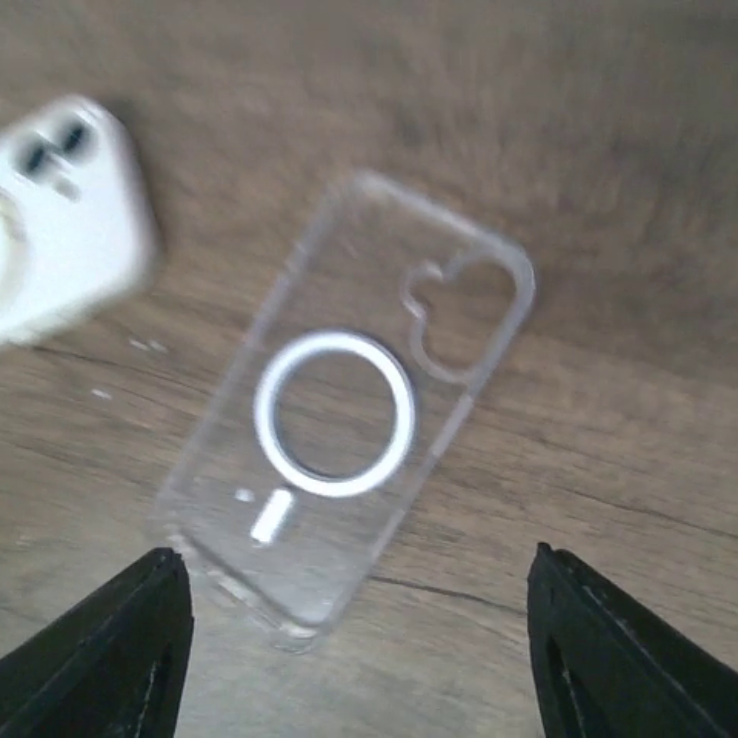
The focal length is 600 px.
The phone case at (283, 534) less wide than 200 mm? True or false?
true
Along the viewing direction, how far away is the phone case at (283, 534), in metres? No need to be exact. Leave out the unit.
0.21
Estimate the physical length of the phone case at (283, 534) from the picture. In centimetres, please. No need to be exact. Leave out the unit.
15
